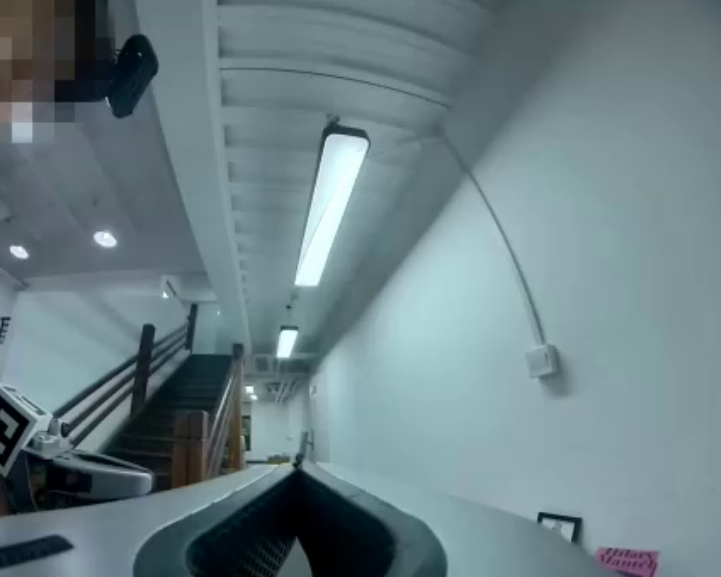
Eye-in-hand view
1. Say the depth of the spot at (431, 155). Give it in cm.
Somewhere near 147.8 centimetres.
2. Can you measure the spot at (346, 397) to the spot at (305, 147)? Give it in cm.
They're about 233.3 centimetres apart.
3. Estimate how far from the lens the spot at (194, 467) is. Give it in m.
The spot at (194, 467) sits about 0.914 metres away.
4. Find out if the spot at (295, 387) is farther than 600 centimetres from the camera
no
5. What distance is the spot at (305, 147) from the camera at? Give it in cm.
I'd say 140.2 centimetres.
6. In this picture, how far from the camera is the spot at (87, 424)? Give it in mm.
Its depth is about 1372 millimetres.
